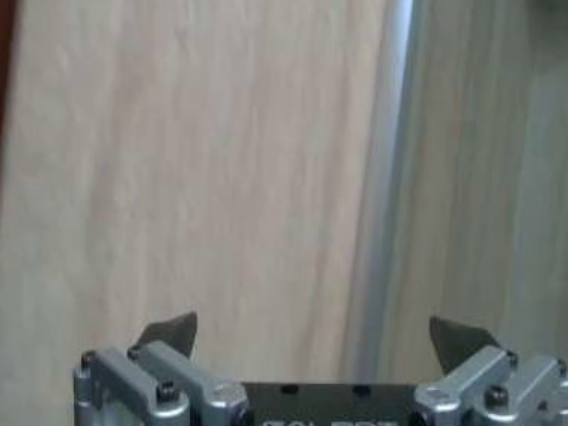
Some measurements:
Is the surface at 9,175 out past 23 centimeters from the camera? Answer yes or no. Yes.
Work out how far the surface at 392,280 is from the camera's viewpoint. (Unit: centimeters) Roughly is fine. 69 centimeters.
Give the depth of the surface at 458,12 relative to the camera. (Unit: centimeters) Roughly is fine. 66 centimeters.
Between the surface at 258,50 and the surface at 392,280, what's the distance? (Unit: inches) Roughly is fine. 13 inches.
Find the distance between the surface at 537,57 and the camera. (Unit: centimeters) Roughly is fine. 60 centimeters.
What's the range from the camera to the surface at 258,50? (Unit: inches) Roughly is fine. 20 inches.
